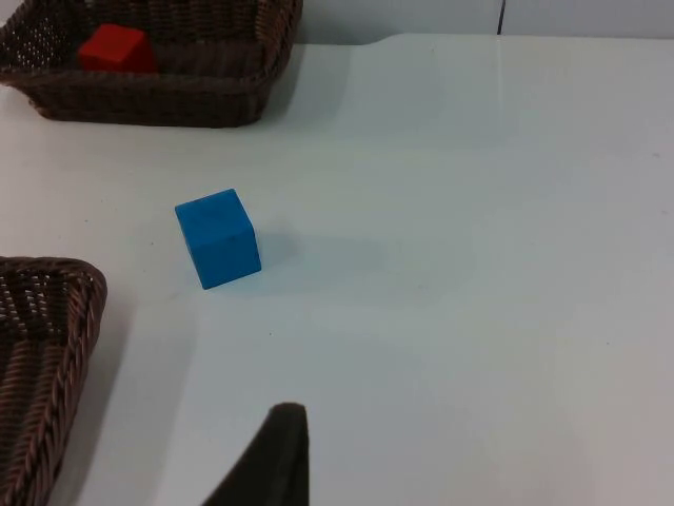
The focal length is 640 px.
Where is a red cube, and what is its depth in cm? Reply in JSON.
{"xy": [118, 47], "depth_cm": 61.3}
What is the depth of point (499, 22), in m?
0.717
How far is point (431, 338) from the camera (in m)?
0.465
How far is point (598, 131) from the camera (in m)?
0.610
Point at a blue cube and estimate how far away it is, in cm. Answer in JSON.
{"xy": [218, 232], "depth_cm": 47.6}
